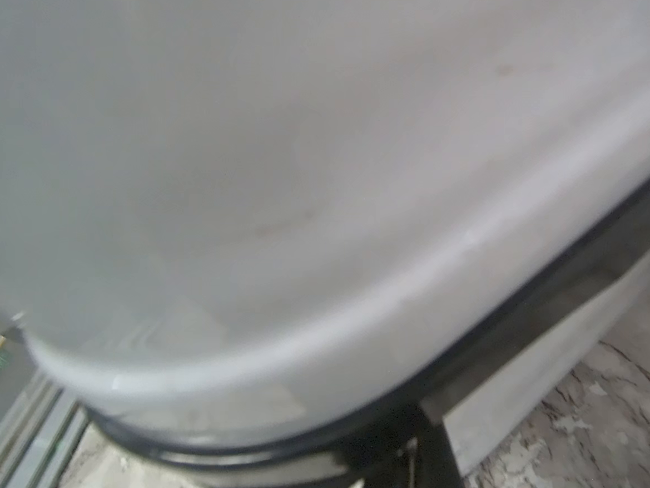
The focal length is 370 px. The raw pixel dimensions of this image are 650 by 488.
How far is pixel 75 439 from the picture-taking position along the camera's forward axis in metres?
0.322

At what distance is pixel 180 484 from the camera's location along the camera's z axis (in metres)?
0.243

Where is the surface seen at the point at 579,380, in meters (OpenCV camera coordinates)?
(0.121, 0.061, 0.162)

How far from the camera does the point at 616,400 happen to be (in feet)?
0.487

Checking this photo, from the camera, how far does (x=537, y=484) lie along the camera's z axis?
0.146m

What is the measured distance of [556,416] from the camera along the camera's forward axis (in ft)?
0.517

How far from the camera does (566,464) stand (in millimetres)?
145

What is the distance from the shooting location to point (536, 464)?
0.150 metres

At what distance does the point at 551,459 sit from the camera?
0.487 feet

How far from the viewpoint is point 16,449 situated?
342 millimetres
